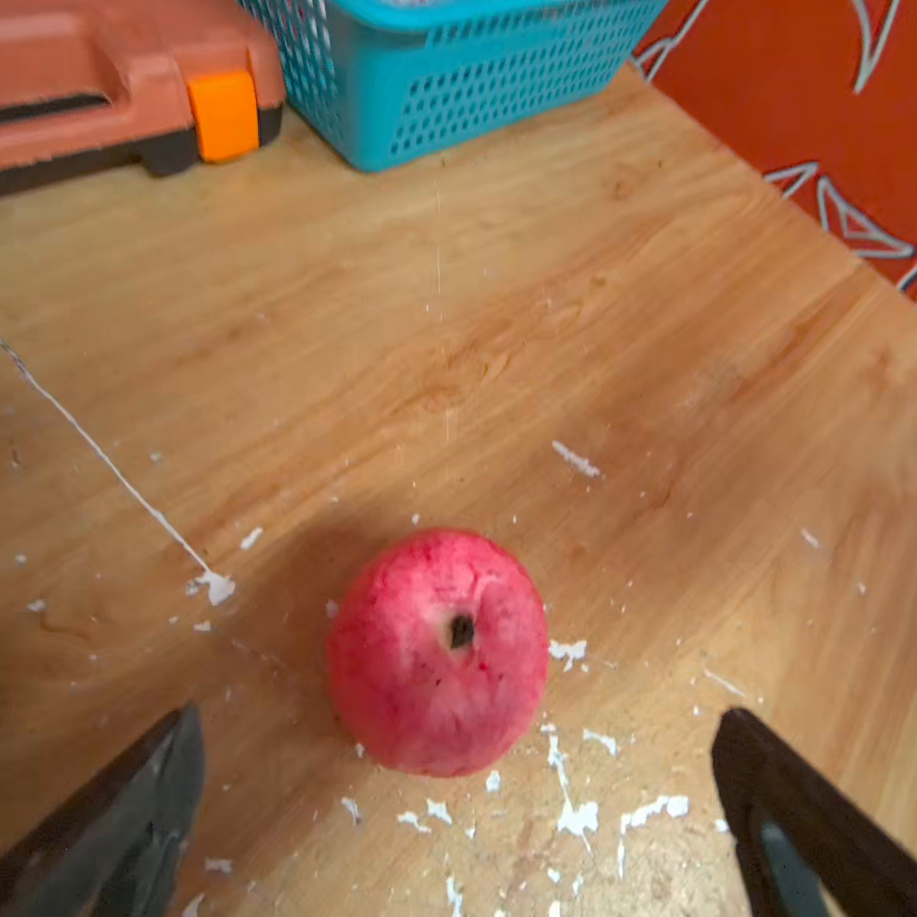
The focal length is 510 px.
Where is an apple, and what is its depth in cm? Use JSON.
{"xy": [436, 644], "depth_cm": 14.0}
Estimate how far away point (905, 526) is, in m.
0.307
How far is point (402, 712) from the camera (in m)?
0.137
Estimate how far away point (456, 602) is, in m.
0.145
